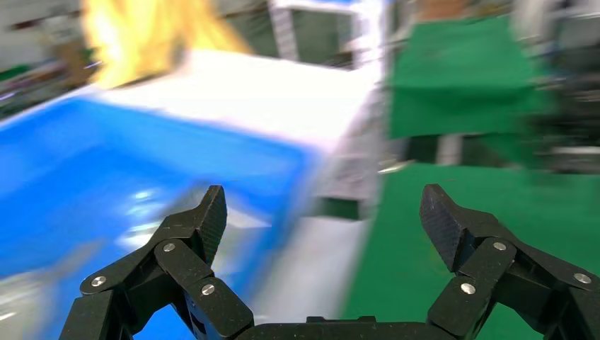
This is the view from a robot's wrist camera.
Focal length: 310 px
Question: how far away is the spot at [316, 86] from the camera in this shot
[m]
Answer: approx. 0.561 metres

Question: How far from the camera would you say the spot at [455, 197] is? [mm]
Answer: approx. 683 millimetres

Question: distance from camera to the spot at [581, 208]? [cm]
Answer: approx. 60.9 centimetres

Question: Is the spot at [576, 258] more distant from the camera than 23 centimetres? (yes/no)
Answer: yes

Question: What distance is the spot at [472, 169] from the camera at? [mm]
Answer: approx. 752 millimetres

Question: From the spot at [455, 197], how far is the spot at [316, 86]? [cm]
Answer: approx. 40.0 centimetres

